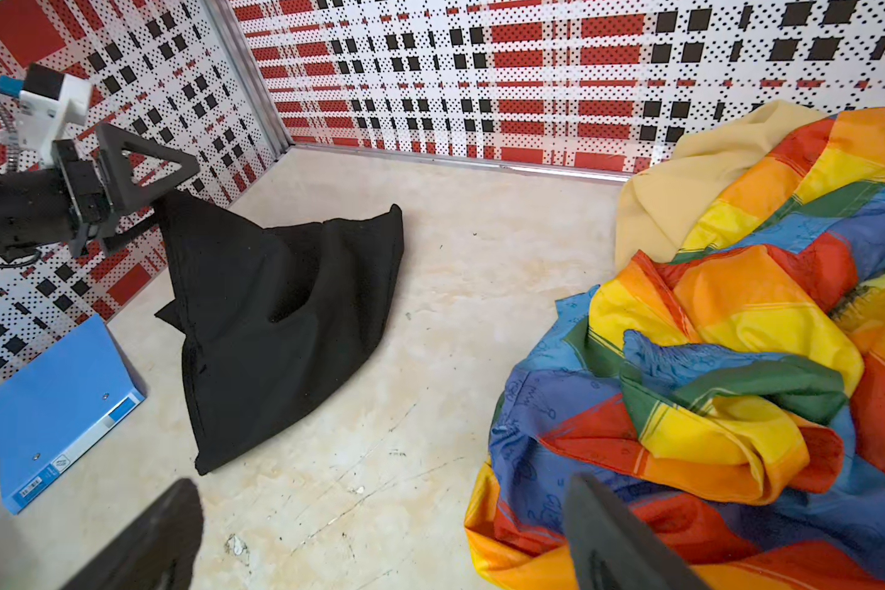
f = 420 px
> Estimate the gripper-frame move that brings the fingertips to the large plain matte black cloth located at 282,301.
left 0.108 m, down 0.149 m, forward 0.323 m
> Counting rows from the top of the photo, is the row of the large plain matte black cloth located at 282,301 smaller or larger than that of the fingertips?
smaller
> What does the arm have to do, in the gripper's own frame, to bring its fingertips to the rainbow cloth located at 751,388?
right 0.214 m, down 0.084 m, forward 0.125 m
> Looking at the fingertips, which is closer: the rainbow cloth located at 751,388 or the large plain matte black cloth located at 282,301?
rainbow cloth
